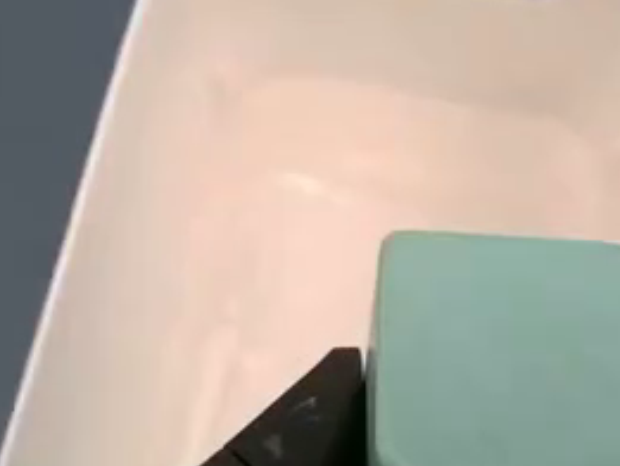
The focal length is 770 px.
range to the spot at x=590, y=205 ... 24 centimetres.
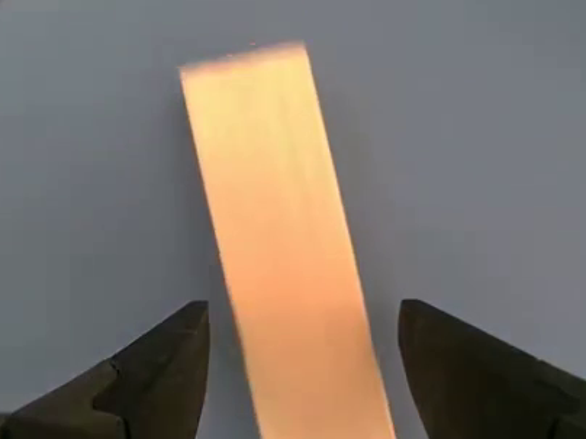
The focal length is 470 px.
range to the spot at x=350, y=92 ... 12 centimetres.
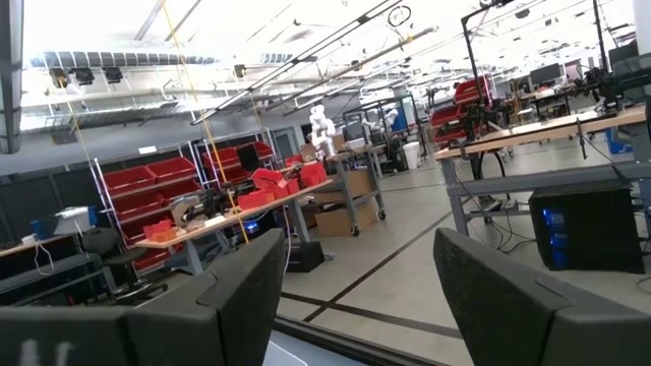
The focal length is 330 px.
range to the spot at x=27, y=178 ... 337 centimetres.
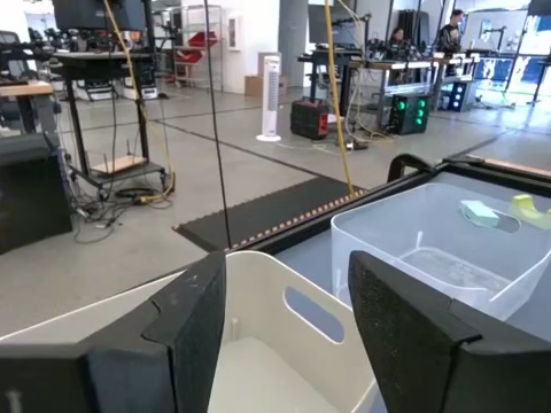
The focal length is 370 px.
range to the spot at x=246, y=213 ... 249 centimetres.
